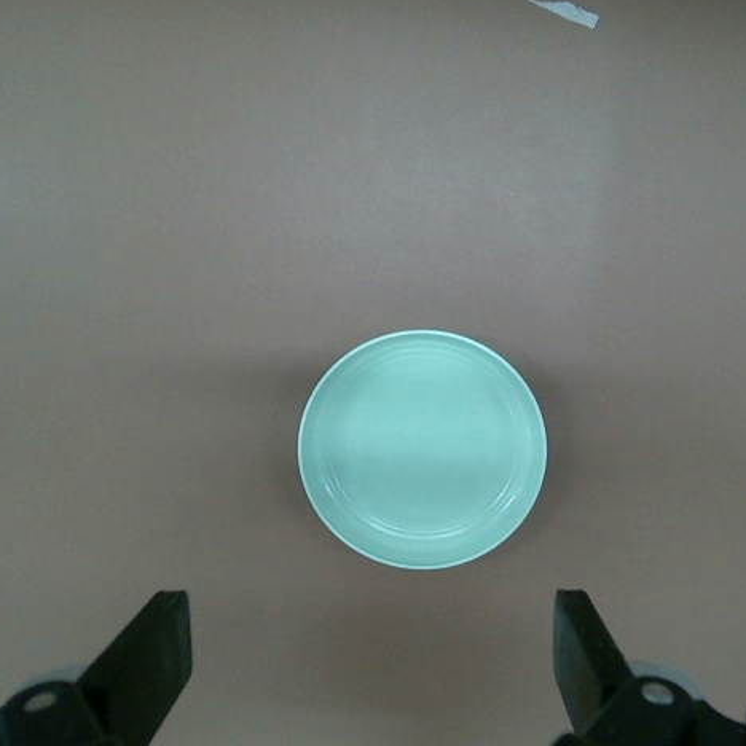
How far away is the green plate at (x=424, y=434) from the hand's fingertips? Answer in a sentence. The gap is 34.5 cm.
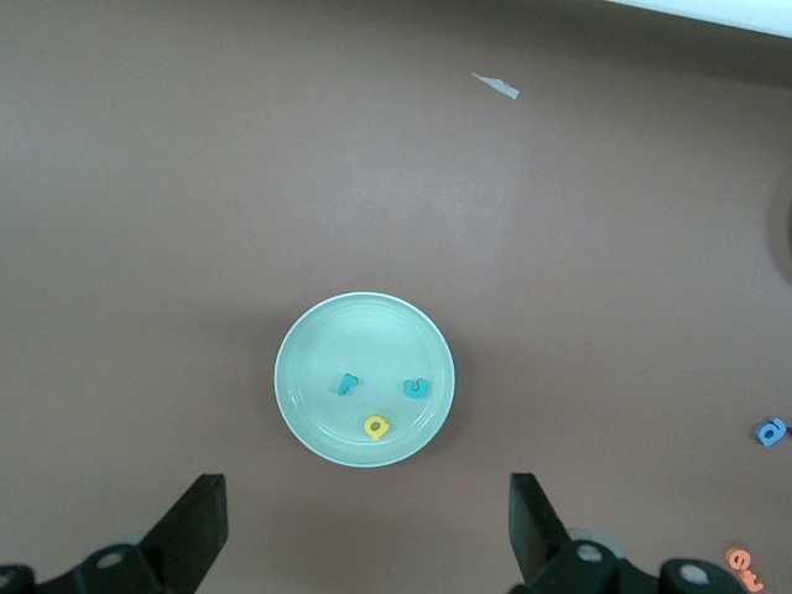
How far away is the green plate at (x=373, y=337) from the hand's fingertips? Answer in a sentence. The gap is 37.8 cm.
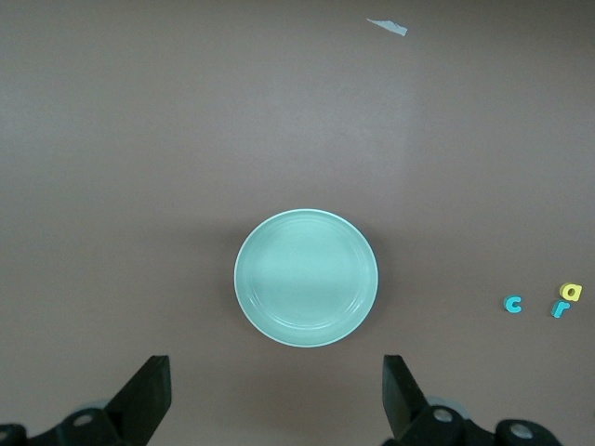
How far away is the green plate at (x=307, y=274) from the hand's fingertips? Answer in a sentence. The gap is 35.0 cm.
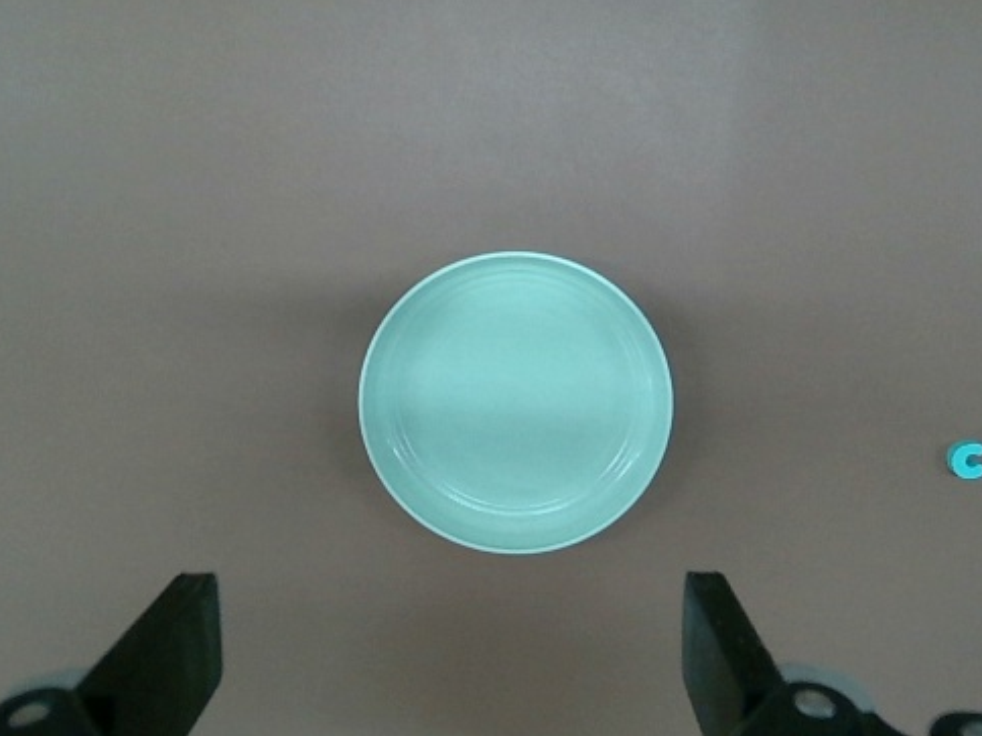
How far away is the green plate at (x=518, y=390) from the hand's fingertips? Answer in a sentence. The gap is 35.0 cm.
